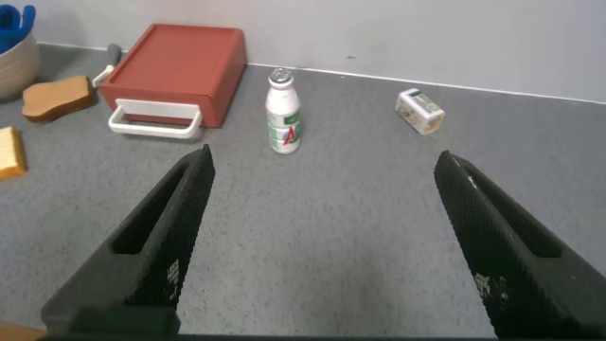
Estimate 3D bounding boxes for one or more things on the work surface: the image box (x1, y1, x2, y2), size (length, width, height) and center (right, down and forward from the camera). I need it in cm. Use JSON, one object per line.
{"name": "white milk bottle", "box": [266, 68, 301, 154], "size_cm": [4.9, 3.6, 14.0], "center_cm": [-3.0, -7.9, 47.3]}

